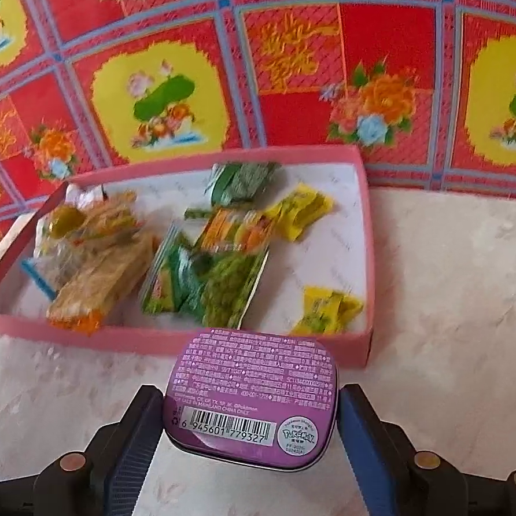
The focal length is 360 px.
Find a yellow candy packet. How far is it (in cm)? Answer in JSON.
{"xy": [298, 209], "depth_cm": 22.7}
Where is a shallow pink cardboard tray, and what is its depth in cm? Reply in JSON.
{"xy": [333, 254], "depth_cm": 21.9}
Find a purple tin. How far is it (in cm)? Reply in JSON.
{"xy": [246, 397], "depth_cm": 11.3}
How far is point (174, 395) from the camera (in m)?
0.116
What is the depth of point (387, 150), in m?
0.245
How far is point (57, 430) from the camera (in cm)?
17.2
